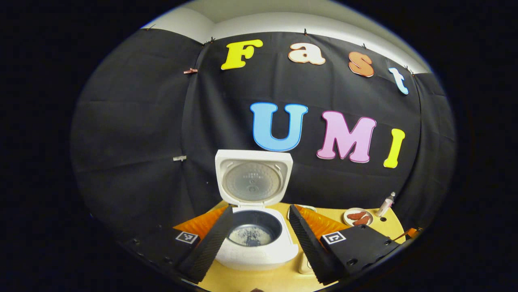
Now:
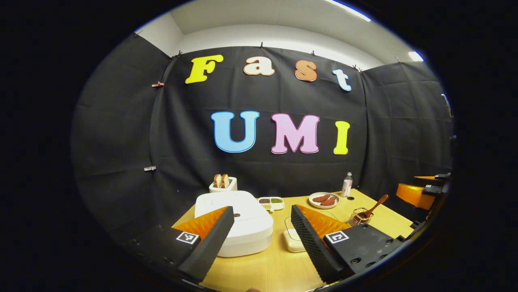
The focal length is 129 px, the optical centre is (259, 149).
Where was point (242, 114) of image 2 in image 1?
[287, 107]
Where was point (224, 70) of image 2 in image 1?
[265, 56]
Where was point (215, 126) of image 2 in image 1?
[254, 118]
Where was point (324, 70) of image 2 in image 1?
[380, 66]
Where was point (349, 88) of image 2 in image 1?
[406, 91]
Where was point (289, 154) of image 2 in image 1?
[336, 160]
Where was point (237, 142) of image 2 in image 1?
[279, 139]
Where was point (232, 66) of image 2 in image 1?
[275, 52]
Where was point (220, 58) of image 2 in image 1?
[259, 43]
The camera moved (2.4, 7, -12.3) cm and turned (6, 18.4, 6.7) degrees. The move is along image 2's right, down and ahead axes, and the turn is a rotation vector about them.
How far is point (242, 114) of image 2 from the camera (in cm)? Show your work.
In image 1: (287, 107)
Lens distortion: too large to triangulate
Depth by eye ~ 84.3 cm
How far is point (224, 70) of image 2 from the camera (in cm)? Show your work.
In image 1: (265, 56)
Lens distortion: too large to triangulate
Depth by eye ~ 80.6 cm
